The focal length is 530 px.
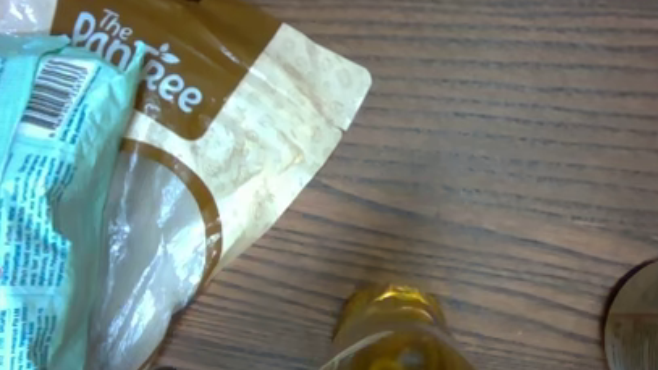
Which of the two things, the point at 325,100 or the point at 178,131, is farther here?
the point at 325,100

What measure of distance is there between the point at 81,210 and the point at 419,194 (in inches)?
4.80

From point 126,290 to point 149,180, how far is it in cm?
4.1

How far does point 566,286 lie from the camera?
20.1 cm

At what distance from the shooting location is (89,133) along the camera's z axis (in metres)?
0.171

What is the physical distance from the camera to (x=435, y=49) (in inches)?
8.57

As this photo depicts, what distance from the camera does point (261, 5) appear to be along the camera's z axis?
228mm

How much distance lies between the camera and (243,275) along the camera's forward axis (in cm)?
21.6

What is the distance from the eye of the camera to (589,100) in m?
0.208

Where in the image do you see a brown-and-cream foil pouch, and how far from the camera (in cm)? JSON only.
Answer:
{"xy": [254, 97], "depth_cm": 20.5}

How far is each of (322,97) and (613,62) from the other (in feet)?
0.398

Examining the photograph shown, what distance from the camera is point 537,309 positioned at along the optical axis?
201 millimetres

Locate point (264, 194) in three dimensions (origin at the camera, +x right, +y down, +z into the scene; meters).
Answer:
(-0.025, 0.004, 0.211)

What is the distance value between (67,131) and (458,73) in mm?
145

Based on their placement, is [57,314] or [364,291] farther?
[364,291]

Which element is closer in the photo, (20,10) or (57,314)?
(57,314)

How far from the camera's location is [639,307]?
0.563 ft

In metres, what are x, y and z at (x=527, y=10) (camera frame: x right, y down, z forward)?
(0.084, -0.073, 0.215)
